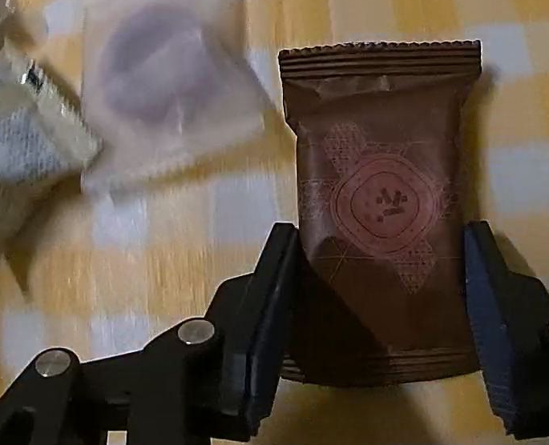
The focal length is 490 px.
Estimate, in the real 3D scene, the distance from point [36, 86] to the brown packet at [380, 194]. Use cm.
=> 10.4 centimetres.
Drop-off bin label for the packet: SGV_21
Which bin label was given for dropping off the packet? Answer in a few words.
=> SGV_21
Straight-line distance, the silver-white packet at [3, 154] to the purple sweet at [163, 74]? Use cm.
=> 5.3 centimetres.
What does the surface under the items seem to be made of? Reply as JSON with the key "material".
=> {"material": "fabric"}
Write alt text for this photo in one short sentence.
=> A sealed brown packet sits between two black gripper fingers on a checked cloth, with other small packets nearby.
Checking: how far is point [400, 407] from point [78, 169]? Use cm.
=> 10.6 centimetres.
Estimate the camera's range to the brown packet at [380, 194]. Use cm.
=> 11.0 centimetres.
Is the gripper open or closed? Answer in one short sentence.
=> The gripper is open, with its fingers apart.
